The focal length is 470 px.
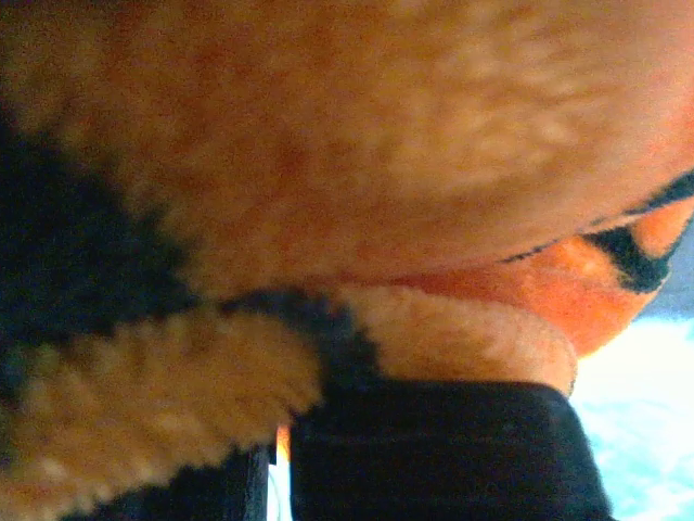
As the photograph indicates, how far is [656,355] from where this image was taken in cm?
13.5

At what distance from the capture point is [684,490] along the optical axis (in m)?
0.14

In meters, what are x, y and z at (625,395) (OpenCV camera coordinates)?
(0.083, 0.040, 0.146)

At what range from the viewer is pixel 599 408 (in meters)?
0.15

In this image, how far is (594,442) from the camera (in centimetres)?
16.1

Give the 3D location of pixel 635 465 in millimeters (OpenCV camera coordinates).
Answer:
(89, 63, 151)

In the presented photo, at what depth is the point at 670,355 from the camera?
0.13m

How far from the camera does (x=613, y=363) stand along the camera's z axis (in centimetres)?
14.5

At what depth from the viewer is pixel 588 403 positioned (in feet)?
0.52

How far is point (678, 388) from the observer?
5.25 inches

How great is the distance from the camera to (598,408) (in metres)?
0.15
